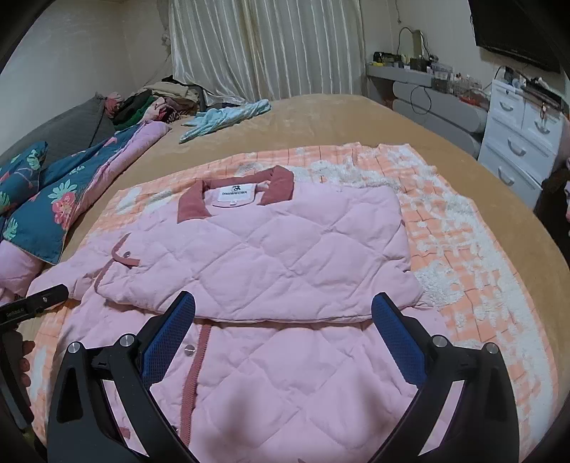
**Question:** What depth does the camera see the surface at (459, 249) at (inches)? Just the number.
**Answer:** 10.1

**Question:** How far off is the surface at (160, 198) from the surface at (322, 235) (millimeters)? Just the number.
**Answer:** 453

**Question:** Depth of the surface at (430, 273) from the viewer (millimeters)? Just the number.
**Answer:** 237

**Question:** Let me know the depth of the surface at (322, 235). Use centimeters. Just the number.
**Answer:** 26.0

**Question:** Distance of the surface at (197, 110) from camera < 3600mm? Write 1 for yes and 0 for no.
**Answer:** 1

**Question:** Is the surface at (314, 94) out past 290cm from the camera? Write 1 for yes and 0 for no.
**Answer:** 0

